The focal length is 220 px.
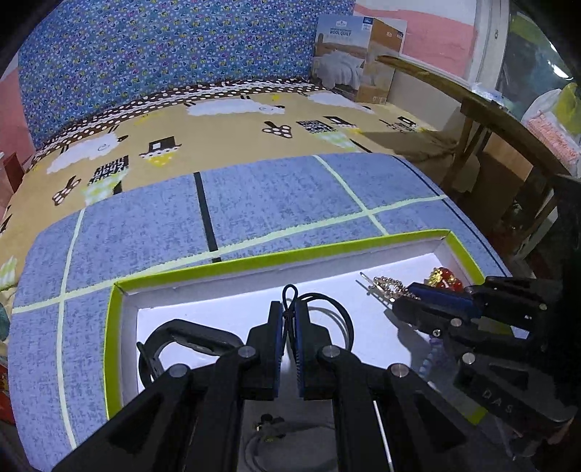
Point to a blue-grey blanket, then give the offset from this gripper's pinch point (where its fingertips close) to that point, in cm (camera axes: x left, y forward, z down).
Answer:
[261,203], offset (2.4, 7.9, -7.9)

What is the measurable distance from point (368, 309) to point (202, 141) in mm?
487

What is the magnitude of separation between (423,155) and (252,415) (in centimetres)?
72.2

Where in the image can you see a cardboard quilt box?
(358, 58)

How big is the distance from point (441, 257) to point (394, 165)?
0.187 meters

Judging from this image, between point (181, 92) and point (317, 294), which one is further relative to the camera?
point (181, 92)

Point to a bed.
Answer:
(225, 120)

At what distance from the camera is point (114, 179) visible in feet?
1.071

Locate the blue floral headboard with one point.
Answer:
(163, 54)

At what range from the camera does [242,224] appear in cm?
19.0

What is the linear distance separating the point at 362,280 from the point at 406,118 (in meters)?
1.093

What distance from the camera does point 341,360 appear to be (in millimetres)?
73

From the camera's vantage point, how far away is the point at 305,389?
6.6 cm

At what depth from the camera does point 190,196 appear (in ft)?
0.679

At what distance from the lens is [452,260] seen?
0.174 m

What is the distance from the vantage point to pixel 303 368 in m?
0.073

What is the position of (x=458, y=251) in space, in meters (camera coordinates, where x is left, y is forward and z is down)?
(-0.162, 0.167, 0.002)

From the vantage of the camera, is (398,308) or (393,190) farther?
(393,190)

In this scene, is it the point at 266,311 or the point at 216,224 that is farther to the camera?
the point at 216,224

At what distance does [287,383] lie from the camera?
4.48 inches

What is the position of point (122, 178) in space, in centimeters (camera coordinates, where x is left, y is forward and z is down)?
(31.9, 33.1, -13.8)
